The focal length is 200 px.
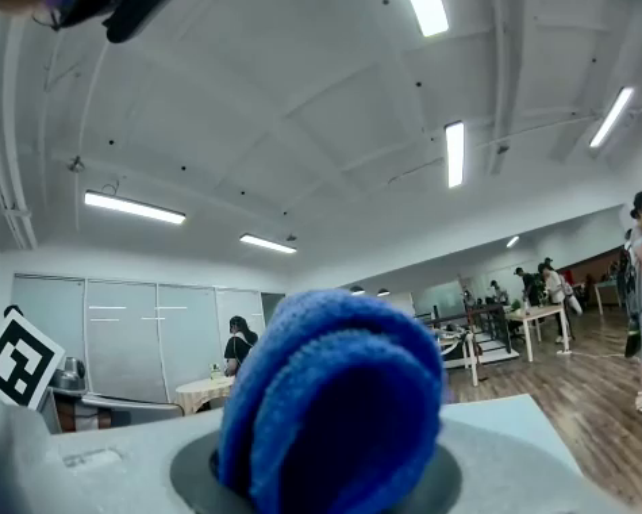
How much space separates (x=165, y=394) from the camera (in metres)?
2.056

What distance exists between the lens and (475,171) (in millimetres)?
3306

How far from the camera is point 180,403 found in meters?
1.744

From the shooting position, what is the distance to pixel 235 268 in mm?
4025

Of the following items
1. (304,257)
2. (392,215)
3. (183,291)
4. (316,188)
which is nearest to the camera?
(183,291)

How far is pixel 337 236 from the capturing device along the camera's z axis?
4806 mm

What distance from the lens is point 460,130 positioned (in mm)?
1621

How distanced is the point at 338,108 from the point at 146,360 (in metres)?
4.173

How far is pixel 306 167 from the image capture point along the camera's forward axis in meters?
3.116

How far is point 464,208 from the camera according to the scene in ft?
11.343

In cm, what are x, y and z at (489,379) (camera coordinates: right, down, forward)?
(240.1, 160.5, 202.8)

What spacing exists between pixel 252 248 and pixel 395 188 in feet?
10.761

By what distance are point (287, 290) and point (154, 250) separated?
10.071 feet

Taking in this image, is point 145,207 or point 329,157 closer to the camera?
point 145,207

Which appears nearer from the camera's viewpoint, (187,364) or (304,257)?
(187,364)

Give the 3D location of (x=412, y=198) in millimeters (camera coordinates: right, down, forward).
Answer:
(1880, -1252, 4024)

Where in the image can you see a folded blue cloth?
(329,419)

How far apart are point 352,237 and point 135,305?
13.890 ft
